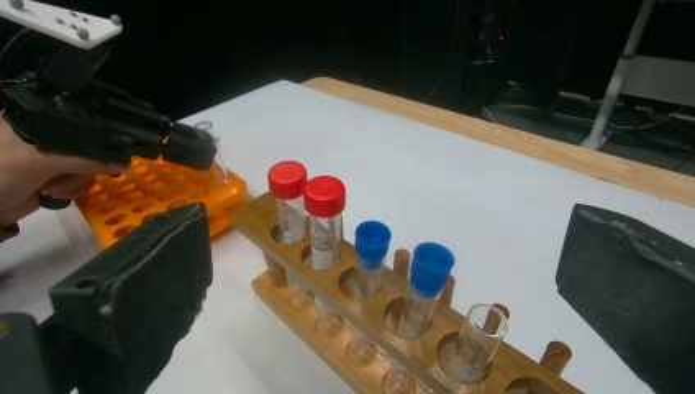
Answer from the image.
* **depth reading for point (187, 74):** 110.7 cm
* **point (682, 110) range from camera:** 168.3 cm
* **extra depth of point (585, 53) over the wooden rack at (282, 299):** 158.0 cm
